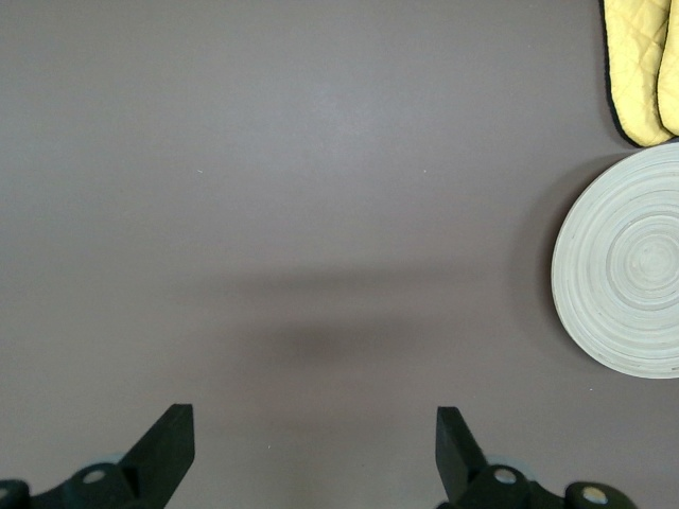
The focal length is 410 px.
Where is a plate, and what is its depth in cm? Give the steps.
Location: (616, 251)
Edges: (615, 164), (615, 369)
Size in the image = 369 - 164 = 205 px
Actual size ~ 26.4 cm
Distance from the camera = focal length * actual size / size in the image = 410 * 26.4 / 205 = 52.8 cm
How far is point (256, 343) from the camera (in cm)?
54.9
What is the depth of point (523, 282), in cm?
54.4
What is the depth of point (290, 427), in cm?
57.2
